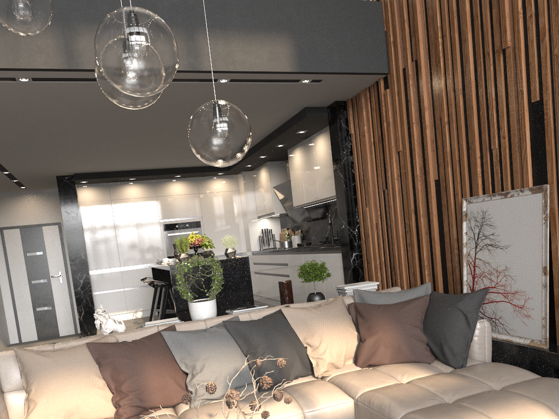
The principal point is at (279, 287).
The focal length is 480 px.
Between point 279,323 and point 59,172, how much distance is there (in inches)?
212

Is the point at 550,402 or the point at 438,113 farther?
the point at 438,113

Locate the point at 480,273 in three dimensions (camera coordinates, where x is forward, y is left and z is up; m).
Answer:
(3.42, -1.44, 0.10)

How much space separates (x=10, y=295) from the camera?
8.42 m

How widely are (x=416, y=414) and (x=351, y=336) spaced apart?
1.06 m

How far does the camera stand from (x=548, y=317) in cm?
292

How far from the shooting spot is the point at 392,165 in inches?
170

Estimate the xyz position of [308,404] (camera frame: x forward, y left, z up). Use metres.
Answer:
(2.73, -0.17, -0.67)

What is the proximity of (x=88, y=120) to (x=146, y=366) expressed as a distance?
115 inches

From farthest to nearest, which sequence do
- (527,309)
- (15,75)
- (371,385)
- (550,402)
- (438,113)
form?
1. (438,113)
2. (15,75)
3. (527,309)
4. (371,385)
5. (550,402)

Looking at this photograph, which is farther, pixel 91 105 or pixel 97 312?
pixel 91 105

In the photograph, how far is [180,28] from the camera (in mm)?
3574

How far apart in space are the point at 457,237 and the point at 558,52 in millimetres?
1385

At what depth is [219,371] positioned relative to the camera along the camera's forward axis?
9.65 ft

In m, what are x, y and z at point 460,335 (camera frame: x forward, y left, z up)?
(3.08, -1.17, -0.31)

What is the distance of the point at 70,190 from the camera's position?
7381 millimetres

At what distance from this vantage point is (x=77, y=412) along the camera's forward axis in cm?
271

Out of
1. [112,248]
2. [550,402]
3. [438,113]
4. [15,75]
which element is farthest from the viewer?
[112,248]

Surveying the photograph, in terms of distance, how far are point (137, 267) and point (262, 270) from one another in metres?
2.12

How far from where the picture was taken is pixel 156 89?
4.62 feet

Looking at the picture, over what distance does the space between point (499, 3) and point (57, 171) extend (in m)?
6.08

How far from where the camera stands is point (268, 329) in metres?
3.16
